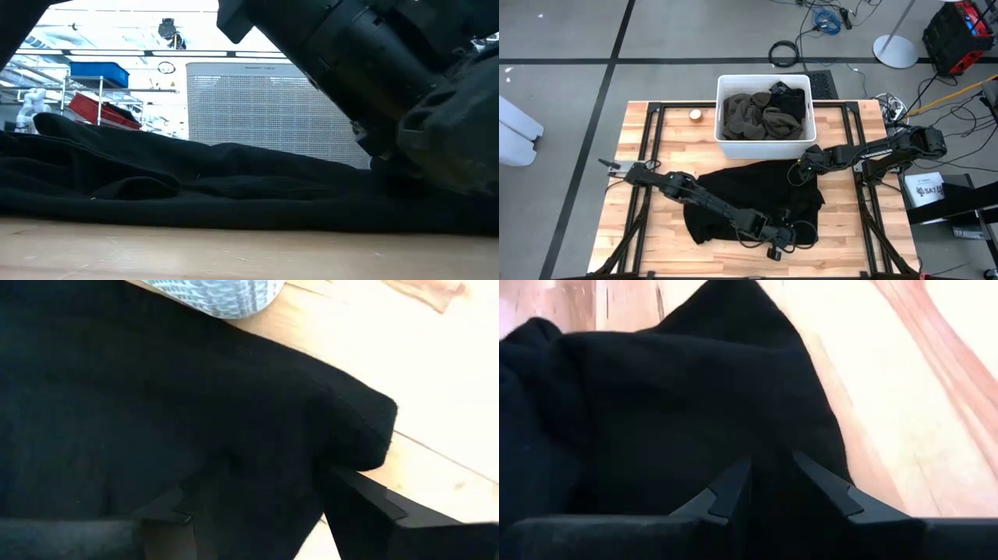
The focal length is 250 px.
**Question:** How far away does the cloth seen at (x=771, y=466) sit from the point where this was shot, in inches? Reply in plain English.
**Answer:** Close to 4.4 inches.

